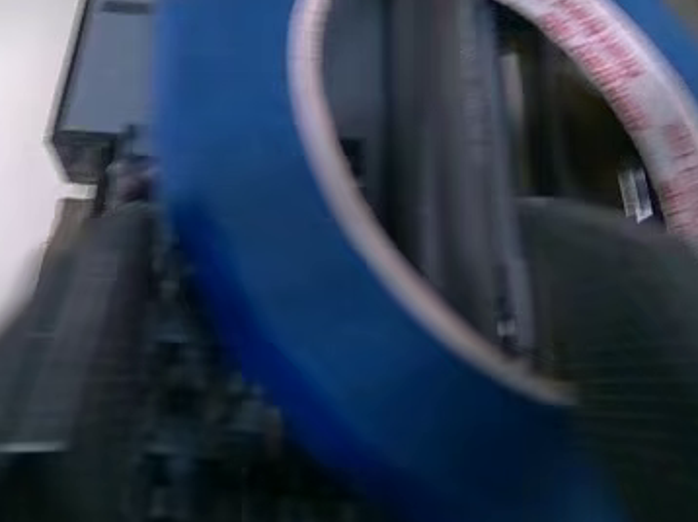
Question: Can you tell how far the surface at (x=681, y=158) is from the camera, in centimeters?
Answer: Approximately 14.1 centimeters.

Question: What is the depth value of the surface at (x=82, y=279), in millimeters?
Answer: 78 millimeters from the camera.

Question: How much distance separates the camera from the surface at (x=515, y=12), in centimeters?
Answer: The camera is 15.4 centimeters from the surface at (x=515, y=12).

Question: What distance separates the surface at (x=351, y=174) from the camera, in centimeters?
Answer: Close to 12.5 centimeters.

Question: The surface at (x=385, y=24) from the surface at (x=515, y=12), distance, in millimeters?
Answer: roughly 29 millimeters

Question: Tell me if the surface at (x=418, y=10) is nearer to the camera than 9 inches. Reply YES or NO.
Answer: YES

